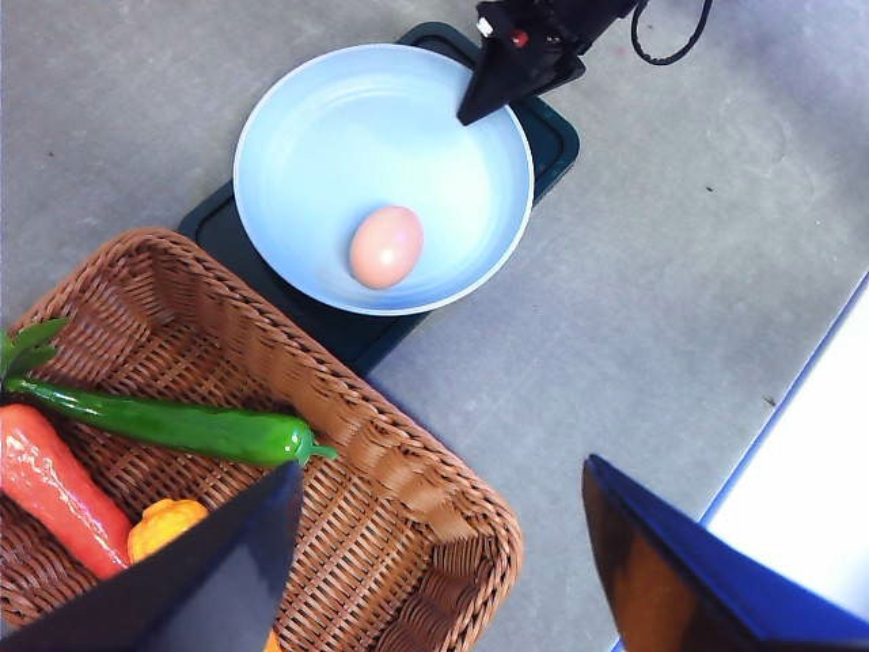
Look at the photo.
**Give me the range from the camera to the red-orange vegetable.**
Looks like 32.6 cm.

**the depth at the wicker basket?**
Somewhere near 35.6 cm.

**Estimate the pinkish-brown egg's real width, not how big it looks in the image.**
Looks like 4.8 cm.

**I'm wondering how far the black tray at pixel (551, 137) is from the green pepper at pixel (178, 427).**
It comes to 33.0 cm.

